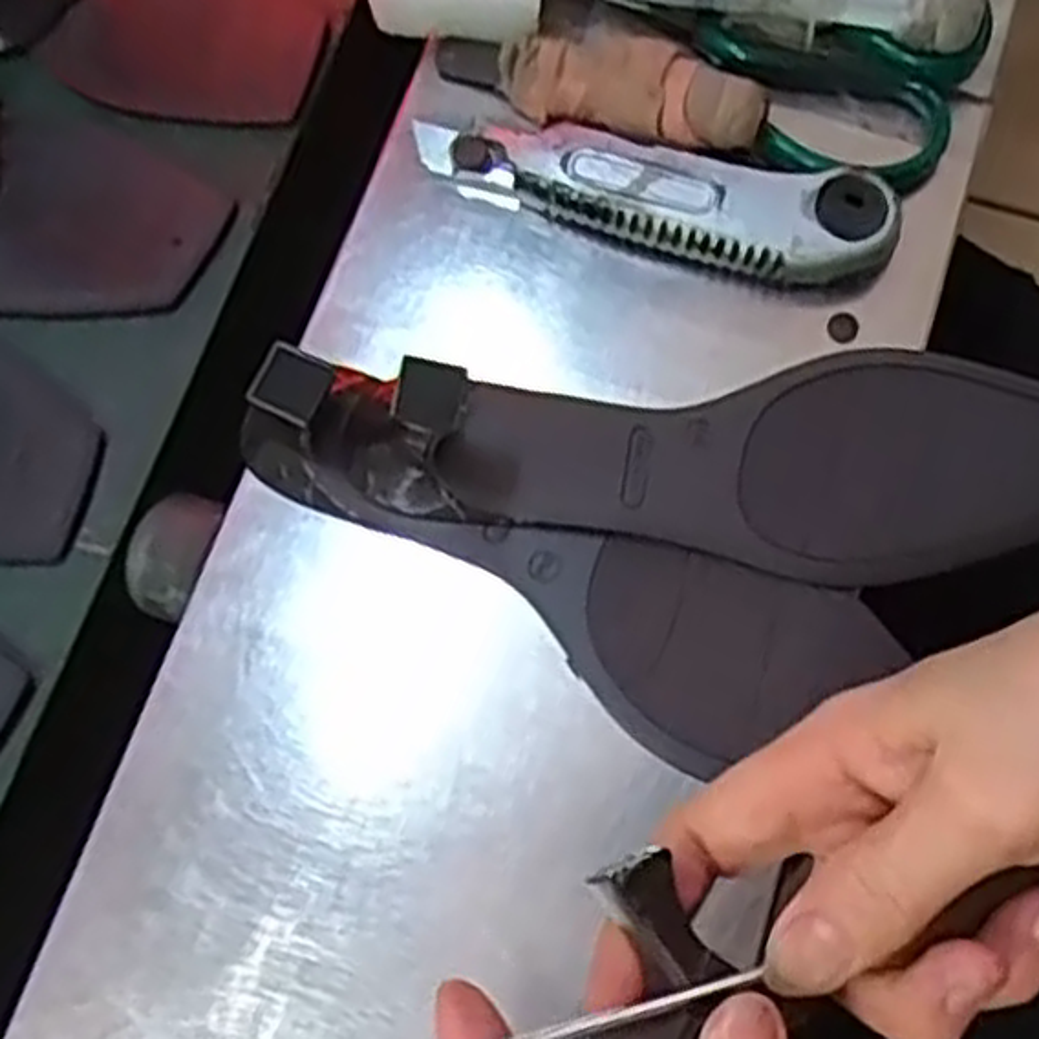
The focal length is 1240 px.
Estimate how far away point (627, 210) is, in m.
0.40
